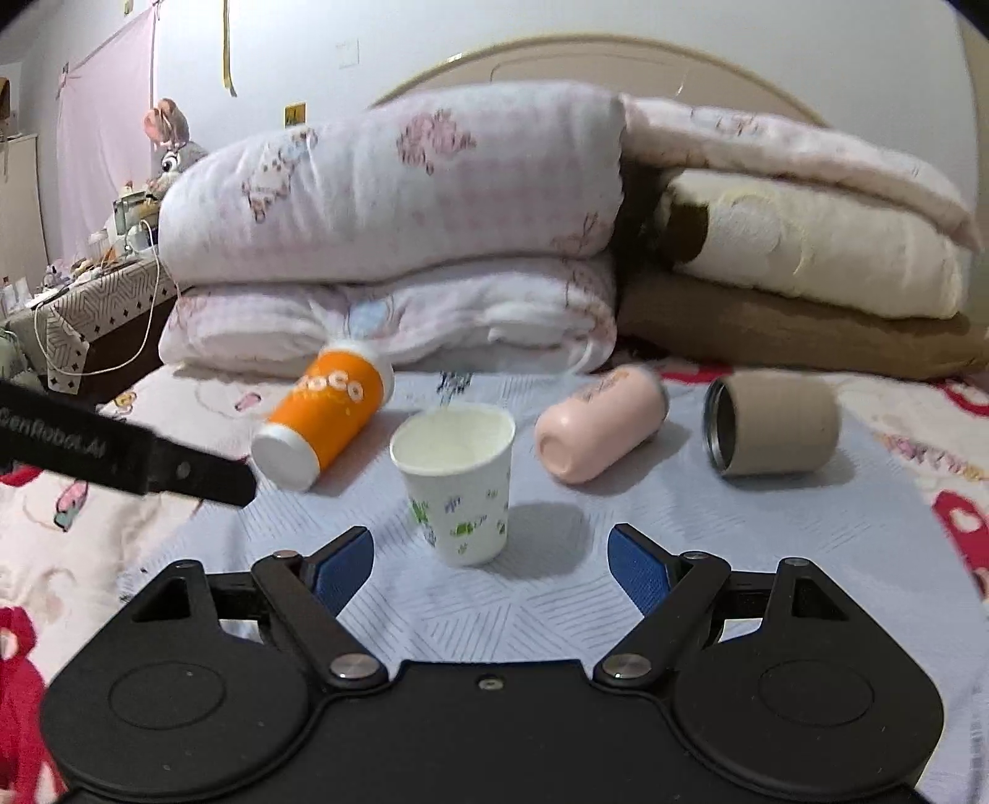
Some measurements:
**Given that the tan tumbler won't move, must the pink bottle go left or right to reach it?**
right

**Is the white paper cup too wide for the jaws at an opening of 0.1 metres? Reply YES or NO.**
NO

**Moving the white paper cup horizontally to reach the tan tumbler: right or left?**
right

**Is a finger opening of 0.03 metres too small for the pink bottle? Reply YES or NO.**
YES

